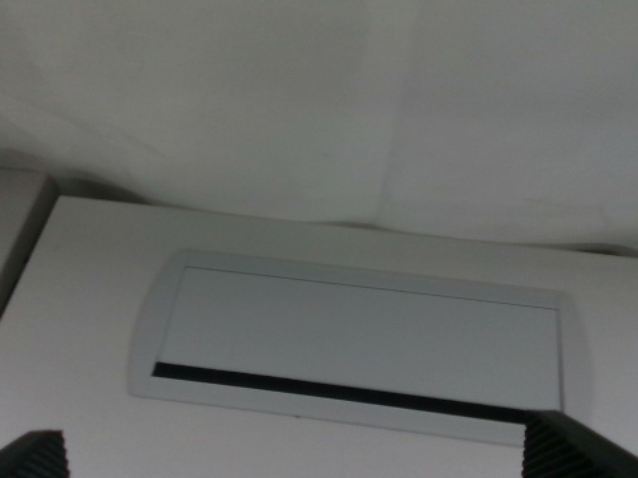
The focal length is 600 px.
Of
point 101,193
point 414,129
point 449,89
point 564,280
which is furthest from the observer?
point 101,193

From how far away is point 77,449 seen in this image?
43.9cm

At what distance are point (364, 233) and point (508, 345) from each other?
0.144m

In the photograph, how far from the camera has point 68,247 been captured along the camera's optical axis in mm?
525

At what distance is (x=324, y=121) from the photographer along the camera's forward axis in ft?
1.242

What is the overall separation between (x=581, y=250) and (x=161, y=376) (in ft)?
1.149

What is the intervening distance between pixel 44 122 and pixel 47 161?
71mm

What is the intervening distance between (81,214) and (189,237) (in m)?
0.103

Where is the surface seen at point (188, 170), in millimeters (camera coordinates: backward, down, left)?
(-483, -55, 105)

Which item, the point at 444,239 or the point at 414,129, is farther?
the point at 444,239

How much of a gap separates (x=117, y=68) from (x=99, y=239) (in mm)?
202

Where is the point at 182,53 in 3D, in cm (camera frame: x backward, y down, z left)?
(-34.5, -10.6, 7.8)

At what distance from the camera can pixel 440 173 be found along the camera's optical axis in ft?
1.364

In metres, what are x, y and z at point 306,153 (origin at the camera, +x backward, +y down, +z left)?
(-0.421, -0.060, 0.009)

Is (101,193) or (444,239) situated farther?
(101,193)

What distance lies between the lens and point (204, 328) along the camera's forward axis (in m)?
0.480

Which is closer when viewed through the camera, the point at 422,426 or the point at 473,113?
the point at 473,113

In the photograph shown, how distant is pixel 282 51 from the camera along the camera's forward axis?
12.90 inches

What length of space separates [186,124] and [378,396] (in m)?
0.240

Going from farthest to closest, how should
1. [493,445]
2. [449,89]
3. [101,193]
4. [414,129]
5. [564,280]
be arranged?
[101,193], [564,280], [493,445], [414,129], [449,89]

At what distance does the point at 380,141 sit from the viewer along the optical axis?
0.390 m

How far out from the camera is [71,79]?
390 millimetres

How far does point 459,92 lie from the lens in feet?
1.096
